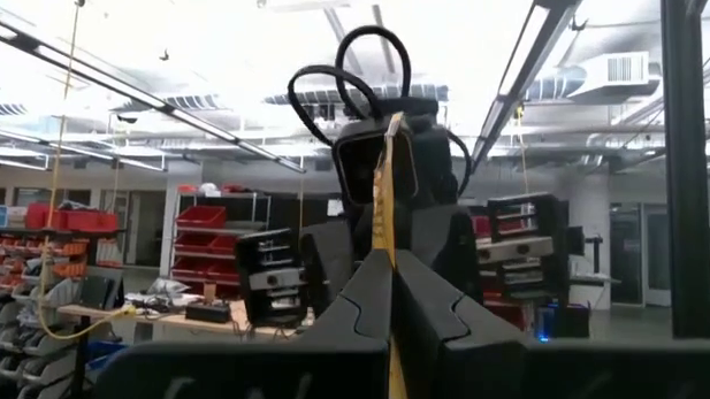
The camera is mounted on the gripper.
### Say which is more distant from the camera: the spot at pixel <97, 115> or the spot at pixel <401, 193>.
The spot at pixel <97, 115>.

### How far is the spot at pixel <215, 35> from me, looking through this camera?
3.51 m.

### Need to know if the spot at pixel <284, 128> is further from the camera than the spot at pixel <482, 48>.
Yes.

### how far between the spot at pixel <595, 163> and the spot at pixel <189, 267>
5.34 m.

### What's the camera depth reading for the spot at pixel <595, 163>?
4.52 m.

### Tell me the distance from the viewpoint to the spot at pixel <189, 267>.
4.94 m.

